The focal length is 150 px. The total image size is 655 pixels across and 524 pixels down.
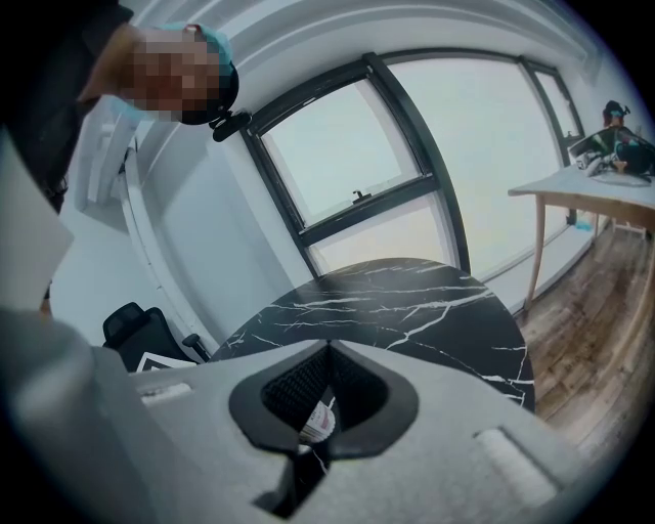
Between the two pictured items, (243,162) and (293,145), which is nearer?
(243,162)

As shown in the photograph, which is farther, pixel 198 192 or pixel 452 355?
pixel 198 192

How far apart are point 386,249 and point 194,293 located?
1.34 meters

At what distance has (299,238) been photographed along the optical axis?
917 millimetres

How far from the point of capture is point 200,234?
70.7 centimetres

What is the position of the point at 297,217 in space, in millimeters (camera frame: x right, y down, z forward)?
(-196, -284, 906)

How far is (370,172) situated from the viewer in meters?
0.82

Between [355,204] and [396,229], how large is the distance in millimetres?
297

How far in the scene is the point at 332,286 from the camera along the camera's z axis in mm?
555

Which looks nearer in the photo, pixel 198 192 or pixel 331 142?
pixel 198 192

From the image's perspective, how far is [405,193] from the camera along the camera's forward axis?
777 mm

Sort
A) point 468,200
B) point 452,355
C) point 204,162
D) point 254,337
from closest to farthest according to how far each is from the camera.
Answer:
point 452,355
point 254,337
point 204,162
point 468,200

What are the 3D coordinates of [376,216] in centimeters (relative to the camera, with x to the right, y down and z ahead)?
(28.0, -28.7, 88.5)

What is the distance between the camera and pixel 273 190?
0.82m

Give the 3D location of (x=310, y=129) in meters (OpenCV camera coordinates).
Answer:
(-0.115, -0.817, 0.757)

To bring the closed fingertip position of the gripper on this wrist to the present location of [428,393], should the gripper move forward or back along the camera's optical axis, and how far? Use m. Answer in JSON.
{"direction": "back", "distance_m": 0.063}

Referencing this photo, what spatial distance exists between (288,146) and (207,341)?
4.217 ft

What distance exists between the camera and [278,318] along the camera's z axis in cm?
49.6

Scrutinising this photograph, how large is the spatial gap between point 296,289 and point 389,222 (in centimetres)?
66.4

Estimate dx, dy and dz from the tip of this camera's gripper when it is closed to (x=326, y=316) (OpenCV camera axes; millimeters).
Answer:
(0, 84, 281)

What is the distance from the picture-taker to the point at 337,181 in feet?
2.83

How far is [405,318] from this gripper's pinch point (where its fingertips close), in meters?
0.21

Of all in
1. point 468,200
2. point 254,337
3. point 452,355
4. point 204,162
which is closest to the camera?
point 452,355

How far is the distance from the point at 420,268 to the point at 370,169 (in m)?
0.72

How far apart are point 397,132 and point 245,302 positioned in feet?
4.38

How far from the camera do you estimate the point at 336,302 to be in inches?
17.00

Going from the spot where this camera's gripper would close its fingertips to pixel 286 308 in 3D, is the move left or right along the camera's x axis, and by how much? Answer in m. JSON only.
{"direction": "left", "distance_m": 0.156}
